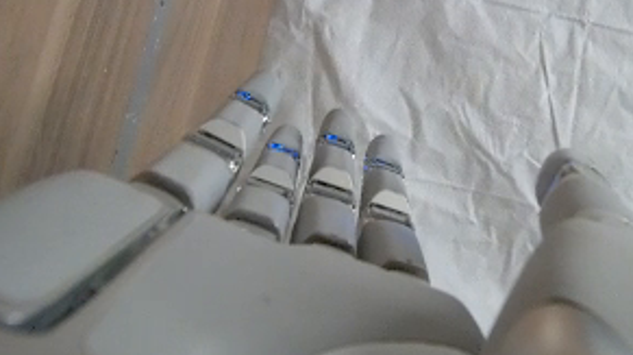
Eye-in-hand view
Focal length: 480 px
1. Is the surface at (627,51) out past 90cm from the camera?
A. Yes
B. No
B
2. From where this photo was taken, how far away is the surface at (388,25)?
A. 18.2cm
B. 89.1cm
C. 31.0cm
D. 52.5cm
D
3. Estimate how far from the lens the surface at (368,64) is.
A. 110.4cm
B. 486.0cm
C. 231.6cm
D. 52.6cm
D
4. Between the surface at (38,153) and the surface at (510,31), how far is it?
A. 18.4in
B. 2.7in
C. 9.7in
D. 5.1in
A
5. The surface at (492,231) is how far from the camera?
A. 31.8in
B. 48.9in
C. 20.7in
C
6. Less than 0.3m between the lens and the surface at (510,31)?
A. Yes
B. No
B
